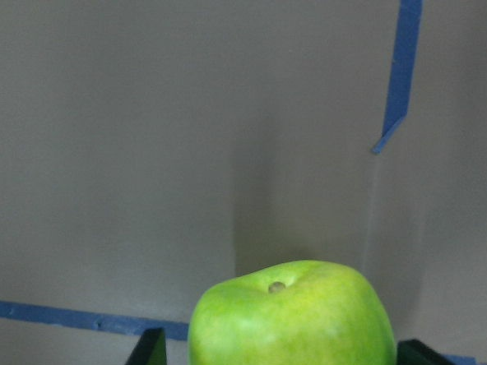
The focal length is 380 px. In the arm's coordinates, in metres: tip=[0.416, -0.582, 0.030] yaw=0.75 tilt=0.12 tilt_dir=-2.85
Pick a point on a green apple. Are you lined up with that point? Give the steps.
Green apple: pixel (294, 328)
Where the gripper would land: (279, 334)
Gap right in the picture ~ 0.007 m
Gap up in the picture ~ 0.014 m
Picture right, in the arm's axes = (cos(yaw), sin(yaw)) = (cos(0.75), sin(0.75)) = (0.732, 0.682)
Picture up, in the arm's axes = (-sin(yaw), cos(yaw)) = (-0.682, 0.732)
Move = gap right * picture right + gap up * picture up = 0.007 * (0.732, 0.682) + 0.014 * (-0.682, 0.732) = (-0.004, 0.015) m
Target = tip + move = (0.416, -0.582) + (-0.004, 0.015) = (0.412, -0.567) m
Distance to move = sqrt((-0.004)**2 + 0.015**2) = 0.016 m
Lined up (within 0.02 m)? 0.016 < 0.02, so yes
